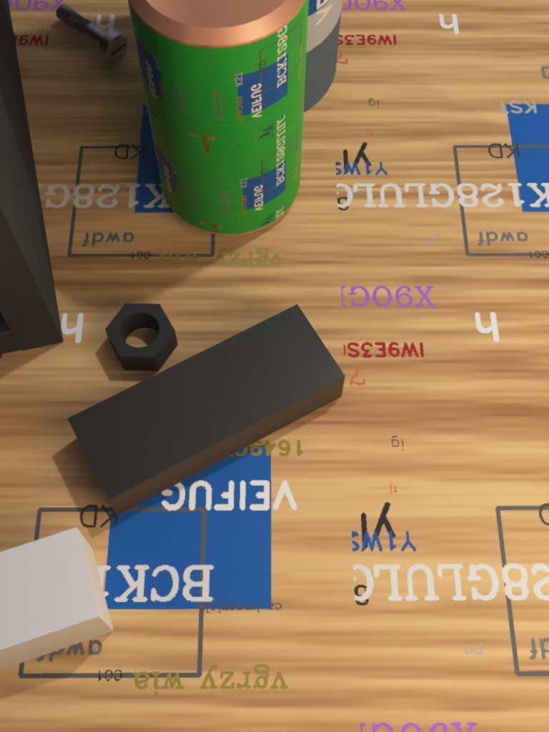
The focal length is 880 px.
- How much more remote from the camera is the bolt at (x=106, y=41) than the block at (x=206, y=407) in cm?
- 9.5 centimeters.
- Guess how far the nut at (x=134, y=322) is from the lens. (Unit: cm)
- 37.9 centimeters.
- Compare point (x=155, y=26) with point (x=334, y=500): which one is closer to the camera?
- Point (x=155, y=26).
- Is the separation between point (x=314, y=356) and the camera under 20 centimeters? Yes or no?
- No.
